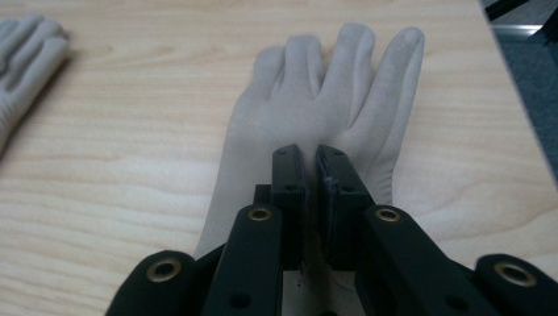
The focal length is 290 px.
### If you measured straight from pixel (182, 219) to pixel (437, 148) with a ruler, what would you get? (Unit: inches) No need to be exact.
I get 5 in.

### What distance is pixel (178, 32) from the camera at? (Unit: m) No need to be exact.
Roughly 0.22 m.

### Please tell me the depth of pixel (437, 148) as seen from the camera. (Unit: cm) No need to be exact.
It's 15 cm away.

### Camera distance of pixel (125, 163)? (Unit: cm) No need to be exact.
That's 16 cm.

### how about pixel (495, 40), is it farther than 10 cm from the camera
Yes

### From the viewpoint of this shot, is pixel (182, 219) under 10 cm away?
No

